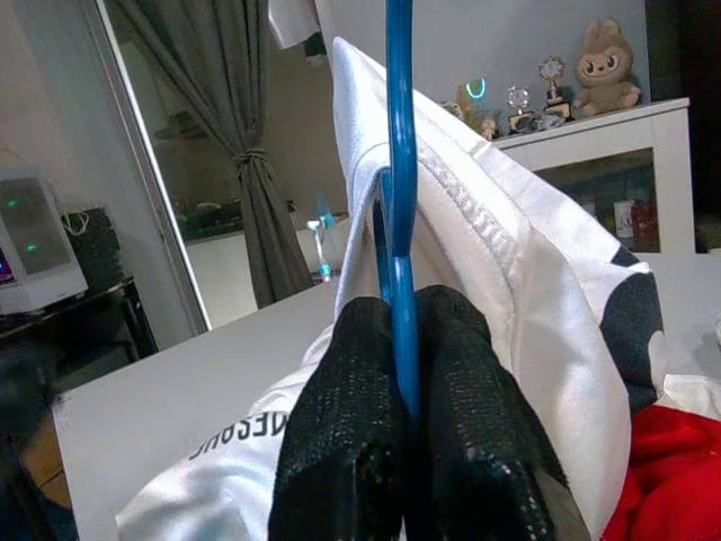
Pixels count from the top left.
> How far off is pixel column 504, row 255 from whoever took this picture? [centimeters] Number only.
14.0
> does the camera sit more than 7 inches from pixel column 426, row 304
No.
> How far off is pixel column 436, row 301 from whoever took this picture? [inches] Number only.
3.5
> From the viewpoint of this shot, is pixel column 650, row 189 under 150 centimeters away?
Yes.
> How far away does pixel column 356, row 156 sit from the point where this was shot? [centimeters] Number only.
12.6
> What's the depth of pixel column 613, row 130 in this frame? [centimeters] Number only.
91.4
